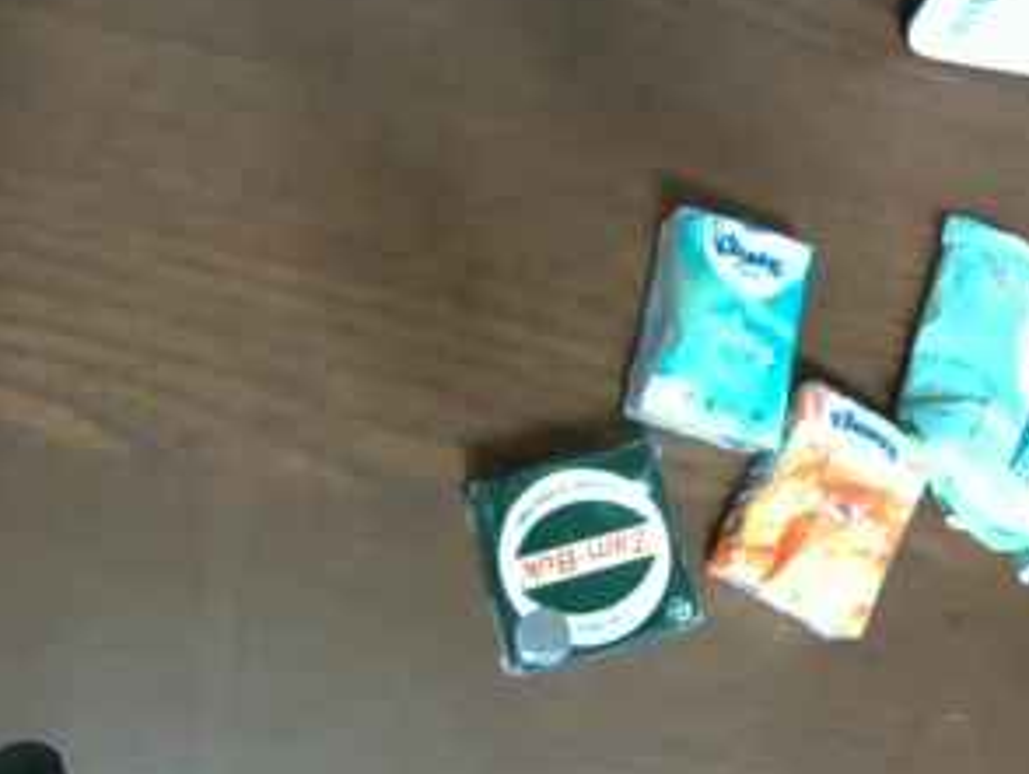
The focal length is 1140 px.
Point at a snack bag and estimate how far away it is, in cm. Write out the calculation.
Pixel: (827, 506)
Opposite edges: (778, 609), (875, 414)
Apparent size = sqrt((875 - 778)**2 + (609 - 414)**2) = 218 px
Actual size ~ 7.4 cm
Depth = focal length * actual size / apparent size = 1140 * 7.4 / 218 = 38.7 cm
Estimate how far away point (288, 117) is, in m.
0.39
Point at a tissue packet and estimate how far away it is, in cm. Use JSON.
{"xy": [1013, 334], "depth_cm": 40.0}
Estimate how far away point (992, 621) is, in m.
0.42
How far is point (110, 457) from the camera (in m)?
0.36
